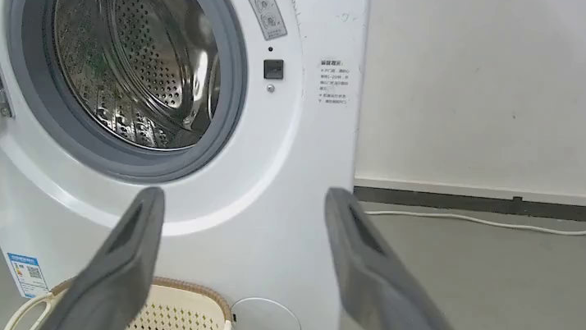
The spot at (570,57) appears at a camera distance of 0.895 m.
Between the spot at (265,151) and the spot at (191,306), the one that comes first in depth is the spot at (265,151).
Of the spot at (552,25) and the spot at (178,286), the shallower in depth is the spot at (178,286).
